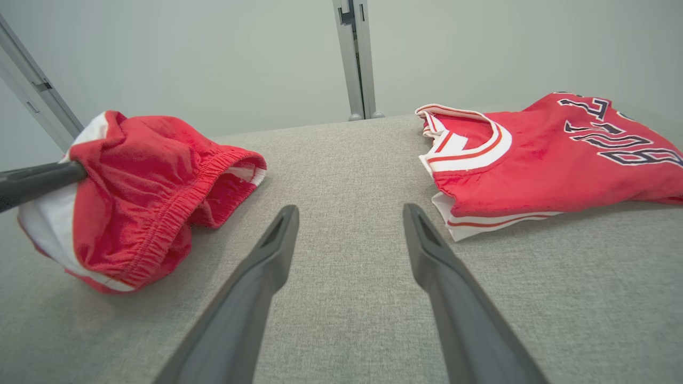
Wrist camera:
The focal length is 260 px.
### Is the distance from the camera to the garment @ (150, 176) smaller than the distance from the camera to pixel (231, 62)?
Yes

